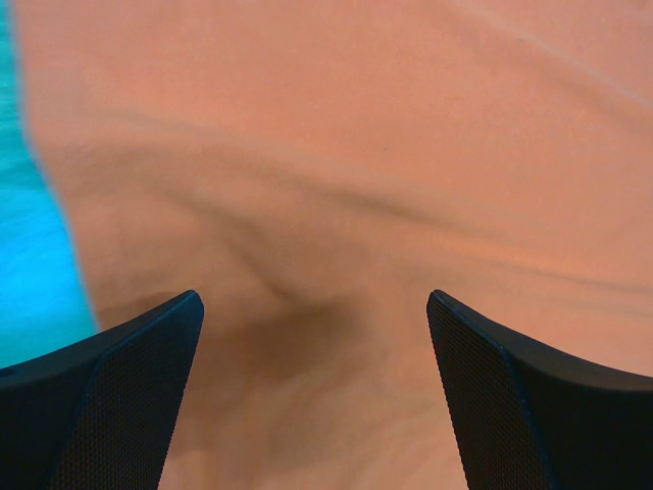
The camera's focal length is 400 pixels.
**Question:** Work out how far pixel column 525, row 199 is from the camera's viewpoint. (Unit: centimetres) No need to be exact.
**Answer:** Approximately 21 cm.

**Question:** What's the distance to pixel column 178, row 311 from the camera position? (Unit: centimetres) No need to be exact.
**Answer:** 13 cm from the camera.

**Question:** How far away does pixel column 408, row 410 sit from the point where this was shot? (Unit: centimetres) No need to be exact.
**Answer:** It's about 19 cm away.

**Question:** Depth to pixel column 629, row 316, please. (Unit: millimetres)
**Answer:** Maybe 232 mm.

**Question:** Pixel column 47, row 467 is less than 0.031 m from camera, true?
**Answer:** Nope

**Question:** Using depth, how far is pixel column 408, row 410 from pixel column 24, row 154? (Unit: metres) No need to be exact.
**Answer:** Roughly 0.19 m.

